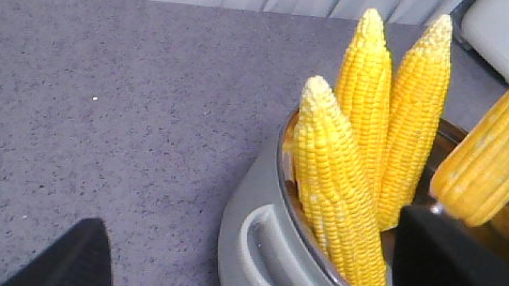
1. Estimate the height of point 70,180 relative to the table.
0 millimeters.
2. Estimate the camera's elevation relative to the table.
368 millimeters.
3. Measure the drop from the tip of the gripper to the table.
273 millimeters.
